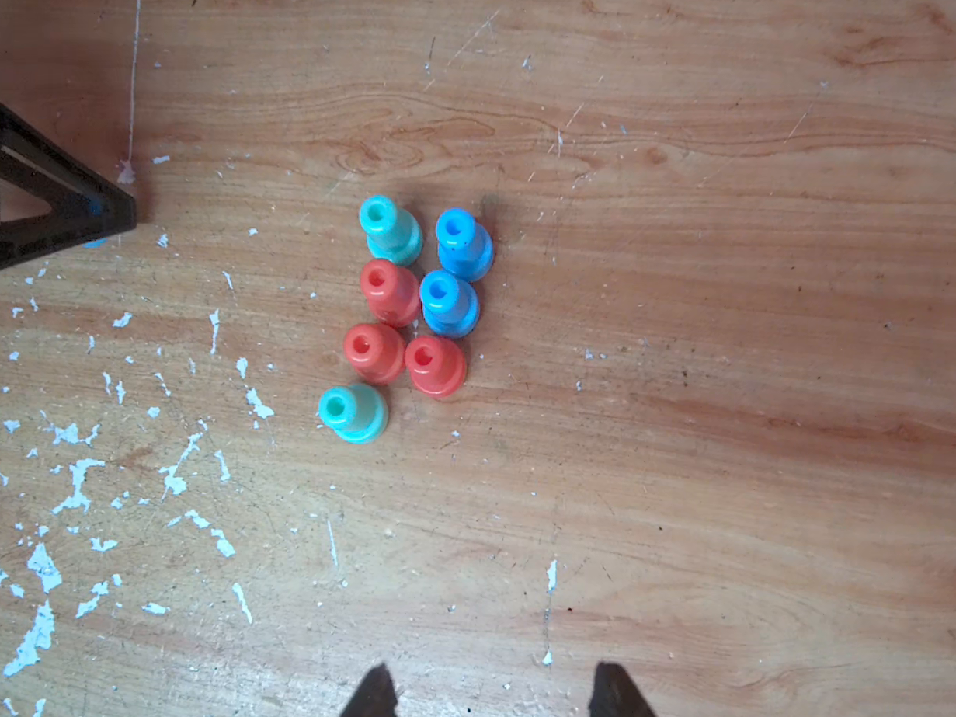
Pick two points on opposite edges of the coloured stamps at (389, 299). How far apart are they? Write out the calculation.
Physical size ≈ 2.8 cm
Opposite edges: (389, 261), (389, 325)
Size in pixels = 325 - 261 = 64 px
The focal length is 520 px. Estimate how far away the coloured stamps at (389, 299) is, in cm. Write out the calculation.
Distance = focal length × physical size / size in pixels = 520 × 2.8 / 64 = 22.8 cm
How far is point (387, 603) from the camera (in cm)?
24.4
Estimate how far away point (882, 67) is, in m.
0.245
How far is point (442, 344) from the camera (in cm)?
22.4
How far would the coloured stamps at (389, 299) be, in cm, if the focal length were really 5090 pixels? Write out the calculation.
Distance = focal length × physical size / size in pixels = 5090 × 2.8 / 64 = 222.7 cm
